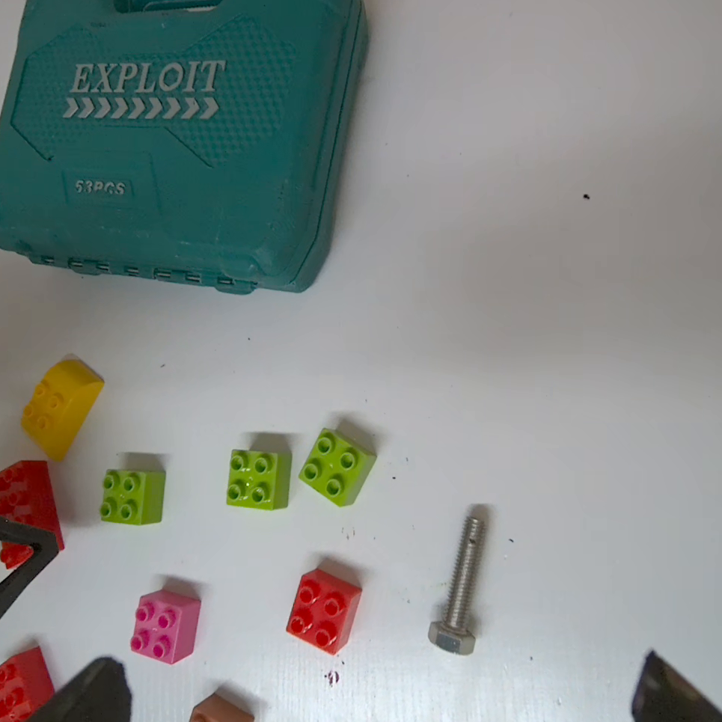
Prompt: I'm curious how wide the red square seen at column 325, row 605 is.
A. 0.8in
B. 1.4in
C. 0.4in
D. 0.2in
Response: B.

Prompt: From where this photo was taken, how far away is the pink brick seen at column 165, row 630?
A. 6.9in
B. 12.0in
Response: B.

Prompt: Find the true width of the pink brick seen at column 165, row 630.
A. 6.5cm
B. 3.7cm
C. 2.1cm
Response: B.

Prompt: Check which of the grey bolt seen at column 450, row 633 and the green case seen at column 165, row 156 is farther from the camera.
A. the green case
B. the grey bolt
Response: A.

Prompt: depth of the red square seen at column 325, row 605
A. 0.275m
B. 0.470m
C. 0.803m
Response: A.

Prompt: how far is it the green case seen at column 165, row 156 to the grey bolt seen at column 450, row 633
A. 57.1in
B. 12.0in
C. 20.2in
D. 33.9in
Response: B.

